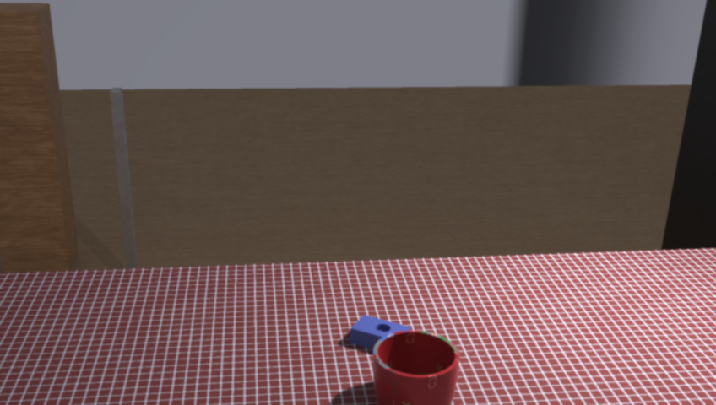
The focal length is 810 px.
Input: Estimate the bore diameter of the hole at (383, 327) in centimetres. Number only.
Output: 2
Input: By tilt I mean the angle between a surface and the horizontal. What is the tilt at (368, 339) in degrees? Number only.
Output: 90
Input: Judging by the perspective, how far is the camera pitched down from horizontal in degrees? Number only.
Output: 22
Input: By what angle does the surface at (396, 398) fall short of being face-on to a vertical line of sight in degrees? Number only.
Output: 85
